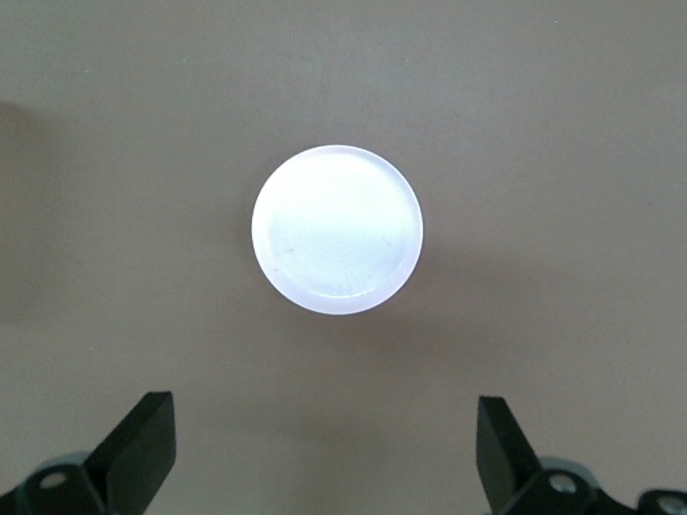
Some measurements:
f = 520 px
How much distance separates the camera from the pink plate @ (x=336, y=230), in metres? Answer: From the viewpoint of this photo, the pink plate @ (x=336, y=230) is 0.575 m away.
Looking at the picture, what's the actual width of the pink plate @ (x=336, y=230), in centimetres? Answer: The span of the pink plate @ (x=336, y=230) from edge to edge is 18.8 cm.
